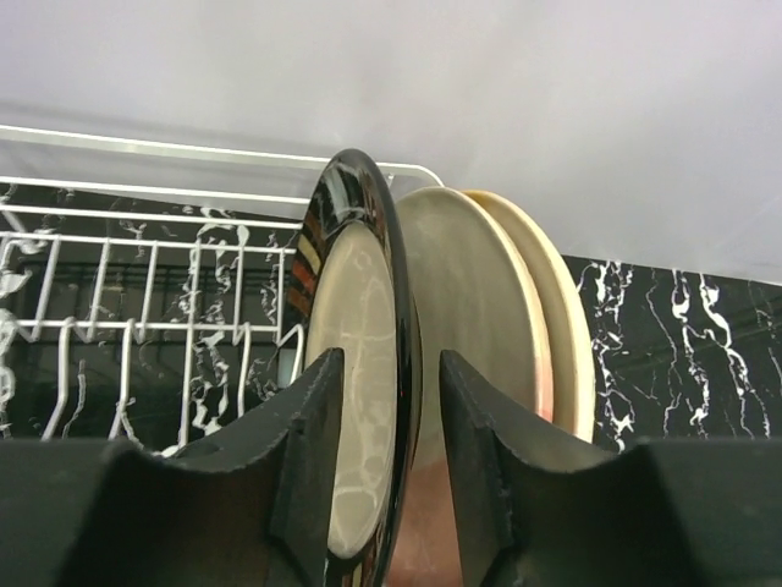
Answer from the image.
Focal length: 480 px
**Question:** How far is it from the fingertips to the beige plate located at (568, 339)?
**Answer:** 71mm

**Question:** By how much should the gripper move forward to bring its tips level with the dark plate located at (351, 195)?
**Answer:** 100mm

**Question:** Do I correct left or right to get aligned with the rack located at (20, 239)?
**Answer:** left

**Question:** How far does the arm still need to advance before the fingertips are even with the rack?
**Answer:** 170mm

